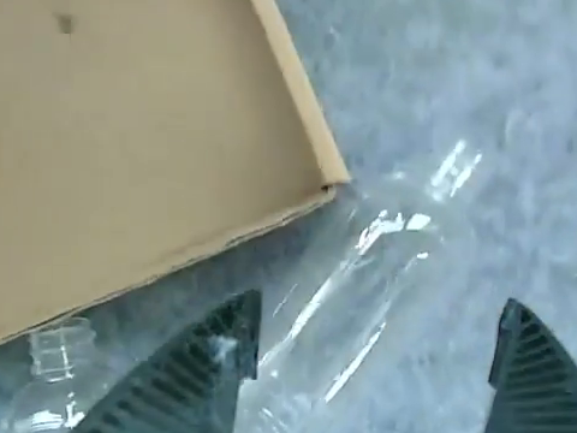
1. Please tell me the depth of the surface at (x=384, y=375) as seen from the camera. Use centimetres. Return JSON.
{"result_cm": 17.9}
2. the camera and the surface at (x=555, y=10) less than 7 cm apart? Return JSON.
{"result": false}
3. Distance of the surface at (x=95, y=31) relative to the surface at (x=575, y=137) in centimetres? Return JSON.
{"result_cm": 16.4}
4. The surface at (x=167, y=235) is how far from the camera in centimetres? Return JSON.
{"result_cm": 19.0}
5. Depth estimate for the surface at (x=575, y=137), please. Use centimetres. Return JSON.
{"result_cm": 16.5}
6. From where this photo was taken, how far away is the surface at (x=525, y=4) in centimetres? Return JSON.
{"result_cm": 16.7}
